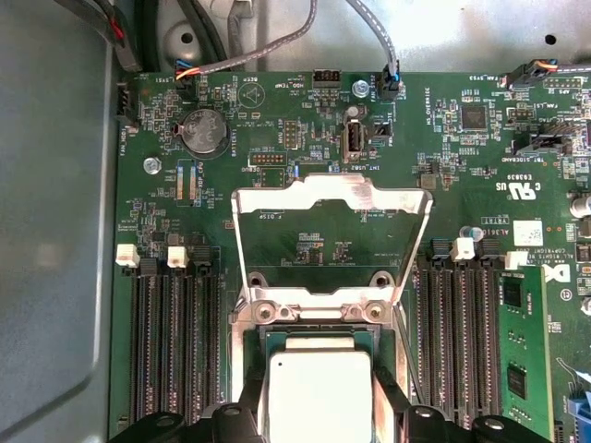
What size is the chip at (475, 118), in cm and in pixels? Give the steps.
Real size ≈ 1.1 cm
Opposite edges: (461, 118), (486, 118)
Size in the image = 486 − 461 = 25 px
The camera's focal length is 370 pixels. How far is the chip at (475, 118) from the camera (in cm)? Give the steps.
Distance from the camera = focal length × real size ÷ size in the image = 370 × 1.1 ÷ 25 = 16.3 cm
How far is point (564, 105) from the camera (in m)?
0.166
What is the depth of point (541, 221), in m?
0.162
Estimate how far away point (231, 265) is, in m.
0.160
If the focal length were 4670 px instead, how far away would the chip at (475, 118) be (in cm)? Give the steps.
Distance from the camera = focal length × real size ÷ size in the image = 4670 × 1.1 ÷ 25 = 205.5 cm
